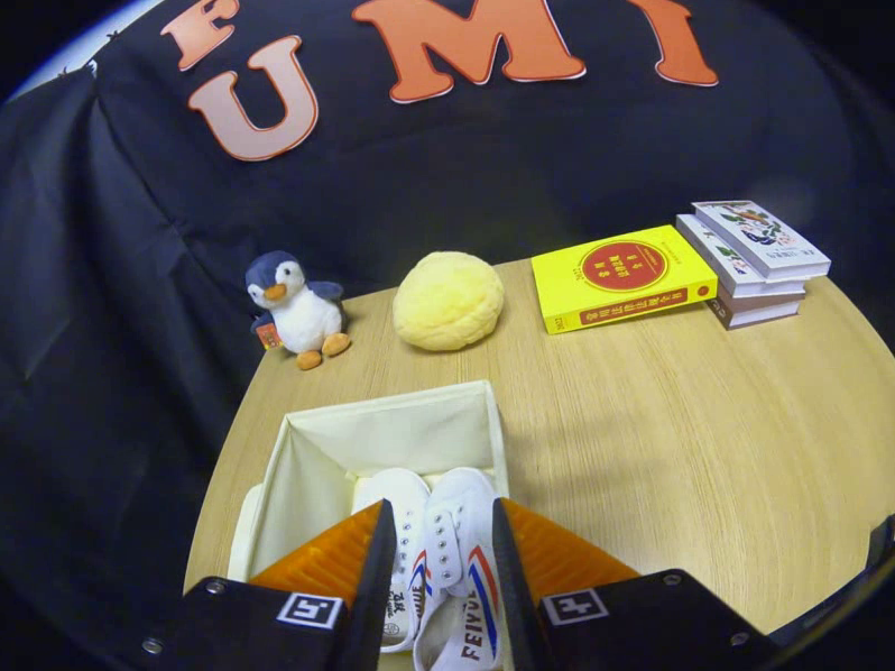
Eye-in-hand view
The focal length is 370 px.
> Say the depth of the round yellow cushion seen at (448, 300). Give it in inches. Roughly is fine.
~19 in
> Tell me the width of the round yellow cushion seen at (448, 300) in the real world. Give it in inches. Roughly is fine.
~6 in
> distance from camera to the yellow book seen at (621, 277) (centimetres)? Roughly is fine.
~47 cm
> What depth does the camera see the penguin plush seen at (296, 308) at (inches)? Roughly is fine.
~22 in
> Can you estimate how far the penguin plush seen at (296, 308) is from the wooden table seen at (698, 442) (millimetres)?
~606 mm
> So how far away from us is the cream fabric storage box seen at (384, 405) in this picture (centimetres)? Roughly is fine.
~29 cm
